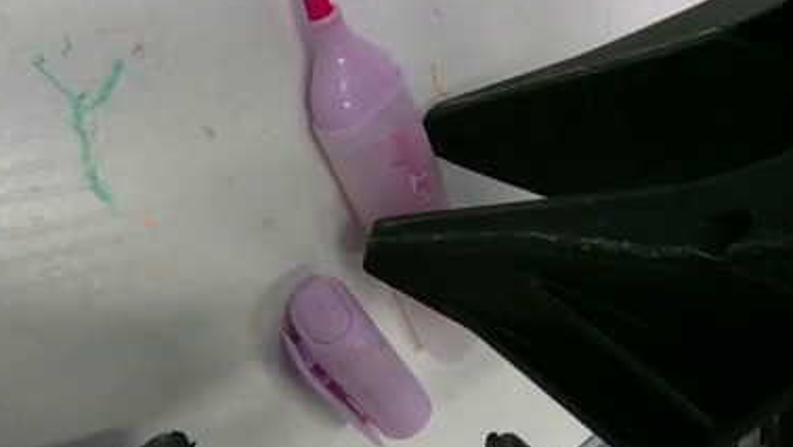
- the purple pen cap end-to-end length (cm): 4.3
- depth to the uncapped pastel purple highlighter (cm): 16.9
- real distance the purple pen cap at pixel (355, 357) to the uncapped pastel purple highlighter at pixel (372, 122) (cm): 4.9
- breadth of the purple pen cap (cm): 1.9
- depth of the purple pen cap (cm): 16.9
